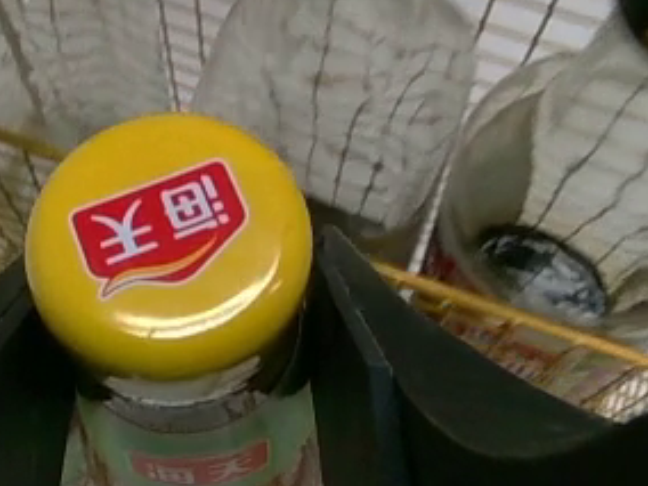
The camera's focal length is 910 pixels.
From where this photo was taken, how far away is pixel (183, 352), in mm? 103 millimetres from the camera.
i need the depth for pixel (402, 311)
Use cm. It's roughly 10.8 centimetres from the lens.
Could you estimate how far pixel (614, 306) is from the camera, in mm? I'd estimate 198 millimetres.
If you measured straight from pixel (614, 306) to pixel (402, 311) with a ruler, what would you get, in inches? Just about 4.1 inches.
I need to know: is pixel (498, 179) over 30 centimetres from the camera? No
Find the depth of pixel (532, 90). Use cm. Around 18.5 centimetres.
